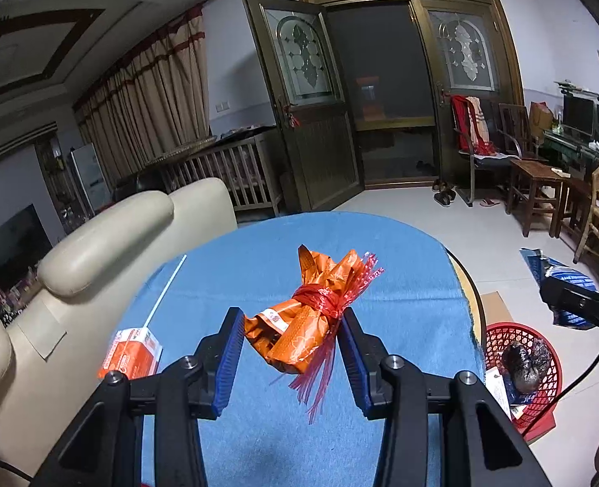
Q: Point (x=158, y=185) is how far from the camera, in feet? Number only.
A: 9.2
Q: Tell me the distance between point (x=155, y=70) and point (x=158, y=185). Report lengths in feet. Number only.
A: 5.2
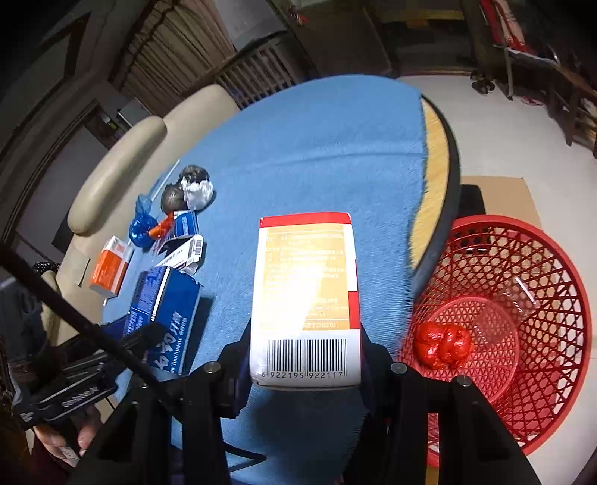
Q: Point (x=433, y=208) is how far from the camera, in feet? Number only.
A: 0.5
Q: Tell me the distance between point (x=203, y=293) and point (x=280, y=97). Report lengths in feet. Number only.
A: 1.9
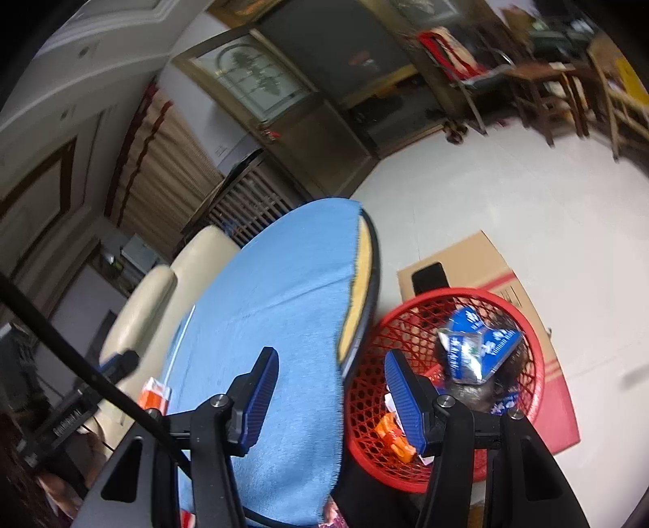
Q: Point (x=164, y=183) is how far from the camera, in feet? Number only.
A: 9.3
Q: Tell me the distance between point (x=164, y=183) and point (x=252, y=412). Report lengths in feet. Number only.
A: 12.9
